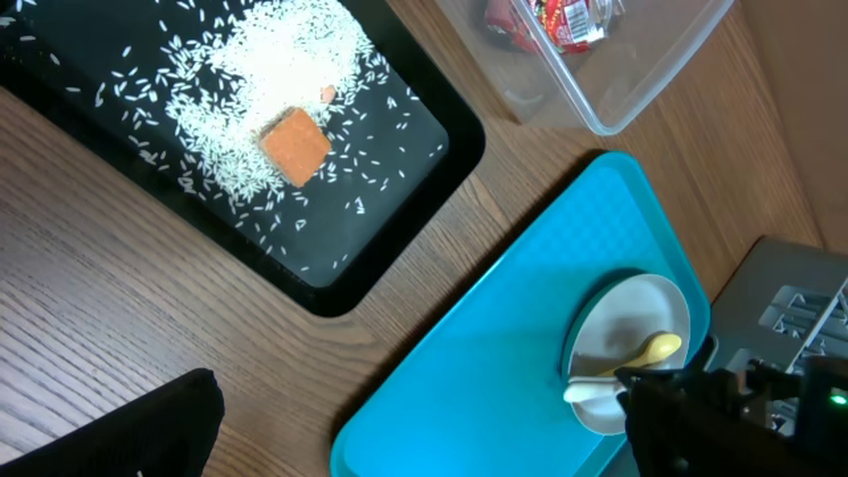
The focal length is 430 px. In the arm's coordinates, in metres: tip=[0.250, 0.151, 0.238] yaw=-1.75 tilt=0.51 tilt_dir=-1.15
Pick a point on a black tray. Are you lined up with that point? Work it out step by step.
Black tray: pixel (327, 289)
Spot straight below the gripper: (284, 230)
Gap right in the image ≈ 0.031 m
Gap up in the image ≈ -0.048 m
Image right, in the arm's axes = (cos(yaw), sin(yaw)) = (cos(-1.75), sin(-1.75)) = (-0.178, -0.984)
Image up, in the arm's axes = (-sin(yaw), cos(yaw)) = (0.984, -0.178)
Move = gap right × image right + gap up × image up = 0.031 × (-0.178, -0.984) + (-0.048) × (0.984, -0.178) = (-0.053, -0.022) m
Goal = tip + move = (0.250, 0.151) + (-0.053, -0.022) = (0.197, 0.129) m
Length of the move = √((-0.053)² + (-0.022)²) = 0.057 m
Lined up (within 0.02 m)? 0.057 ≥ 0.02, so no
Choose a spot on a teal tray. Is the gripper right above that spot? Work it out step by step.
Teal tray: pixel (467, 416)
Spot straight below the gripper: (284, 230)
Gap right in the image ≈ 0.161 m
Gap up in the image ≈ -0.191 m
Image right, in the arm's axes = (cos(yaw), sin(yaw)) = (cos(-1.75), sin(-1.75)) = (-0.178, -0.984)
Image up, in the arm's axes = (-sin(yaw), cos(yaw)) = (0.984, -0.178)
Move = gap right × image right + gap up × image up = 0.161 × (-0.178, -0.984) + (-0.191) × (0.984, -0.178) = (-0.217, -0.124) m
Goal = tip + move = (0.250, 0.151) + (-0.217, -0.124) = (0.033, 0.027) m
Length of the move = √((-0.217)² + (-0.124)²) = 0.250 m
Lined up (within 0.02 m)? 0.250 ≥ 0.02, so no
